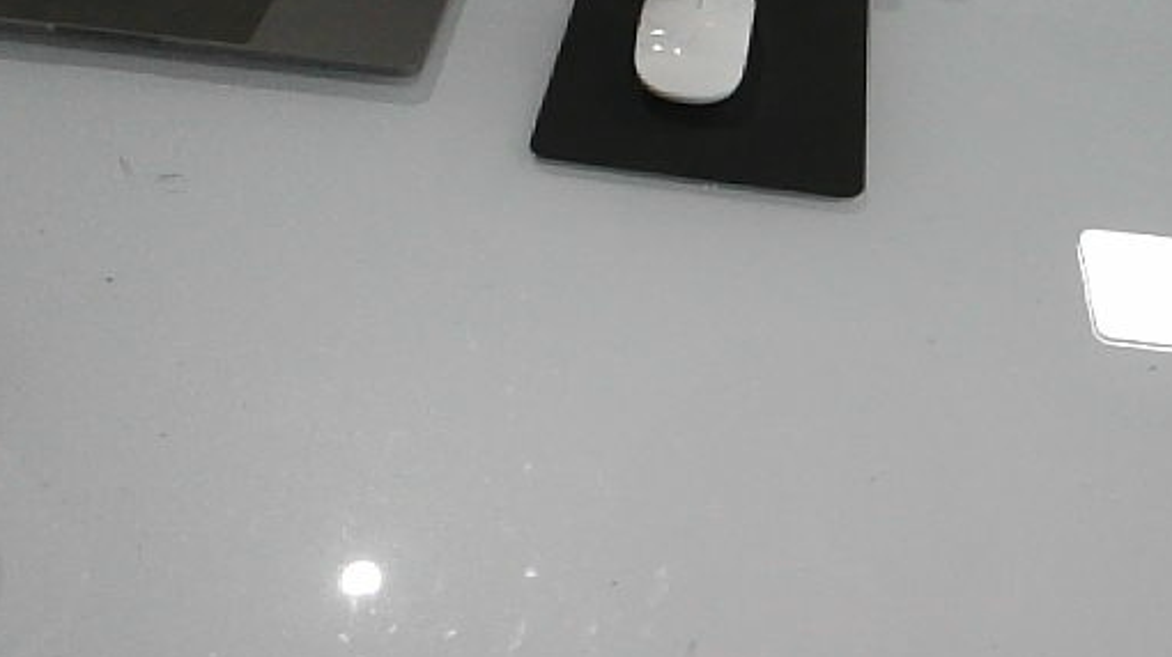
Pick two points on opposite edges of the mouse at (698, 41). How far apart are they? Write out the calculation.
True span ≈ 5.6 cm
Endpoints: (638, 33), (747, 48)
Span in pixels = sqrt((747 - 638)^2 + (48 - 33)^2) = 110 px
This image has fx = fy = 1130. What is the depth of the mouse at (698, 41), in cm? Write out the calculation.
Distance = focal length * true span / span in pixels = 1130 * 5.6 / 110 = 57.5 cm
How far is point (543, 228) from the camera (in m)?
0.514
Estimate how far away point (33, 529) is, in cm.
39.5
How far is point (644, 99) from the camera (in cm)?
57.6
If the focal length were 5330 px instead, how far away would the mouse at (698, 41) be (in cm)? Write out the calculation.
Distance = focal length * true span / span in pixels = 5330 * 5.6 / 110 = 271.3 cm
